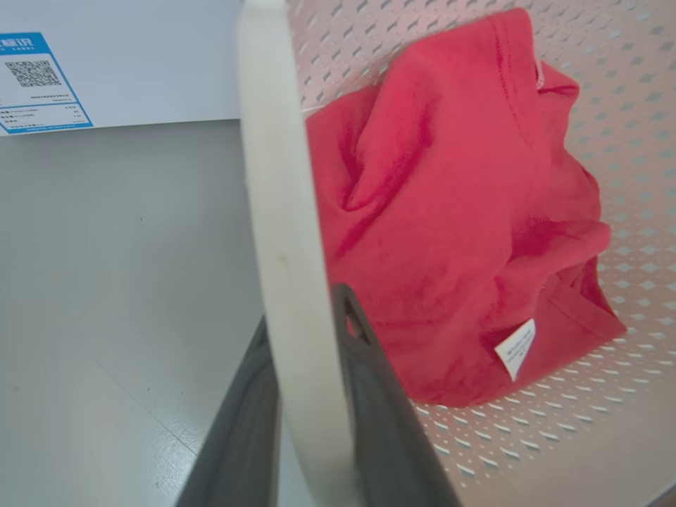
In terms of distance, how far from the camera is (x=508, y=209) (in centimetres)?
16.2

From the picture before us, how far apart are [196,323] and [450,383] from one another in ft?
0.456

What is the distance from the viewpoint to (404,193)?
0.486 feet

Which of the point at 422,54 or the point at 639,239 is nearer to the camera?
the point at 422,54

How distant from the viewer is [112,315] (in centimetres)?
17.9

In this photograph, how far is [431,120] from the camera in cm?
15.3

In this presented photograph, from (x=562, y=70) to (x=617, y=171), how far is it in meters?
0.070

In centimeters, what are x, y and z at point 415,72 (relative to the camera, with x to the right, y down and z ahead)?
(3.5, -8.1, 15.2)

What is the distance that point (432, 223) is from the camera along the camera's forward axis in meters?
0.150

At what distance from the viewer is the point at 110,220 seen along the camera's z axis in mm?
180

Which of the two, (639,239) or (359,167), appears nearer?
(359,167)

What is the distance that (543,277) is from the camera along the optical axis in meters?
0.163

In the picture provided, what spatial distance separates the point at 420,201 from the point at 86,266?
17.6cm

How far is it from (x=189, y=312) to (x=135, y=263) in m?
0.040

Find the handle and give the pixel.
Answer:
[283, 210]

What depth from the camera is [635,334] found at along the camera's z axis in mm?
208

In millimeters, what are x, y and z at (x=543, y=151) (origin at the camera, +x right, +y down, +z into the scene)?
(102, -51, 173)
